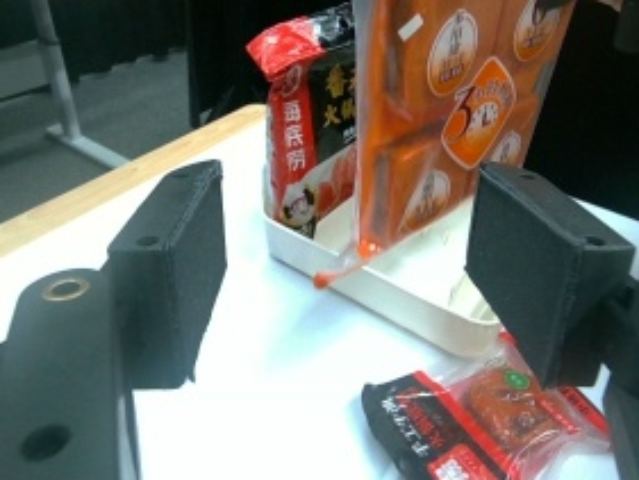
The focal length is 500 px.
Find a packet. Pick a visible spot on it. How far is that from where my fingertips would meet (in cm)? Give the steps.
Where the fingertips would meet: at (339, 199), depth ≈ 10.8 cm
Packet: at (303, 51), depth ≈ 35.2 cm
Forward = object depth - fingertip depth = 35.2 - 10.8 = 24.4 cm
Right of the fingertips ≈ -1.5 cm
Down from the fingertips ≈ -11.6 cm
Total distance = √(forward² + right² + down²) = √(24.4² + (-1.5)² + (-11.6)²) = 27.1 cm
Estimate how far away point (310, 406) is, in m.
0.342
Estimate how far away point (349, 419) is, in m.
0.335
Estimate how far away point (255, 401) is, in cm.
34.2
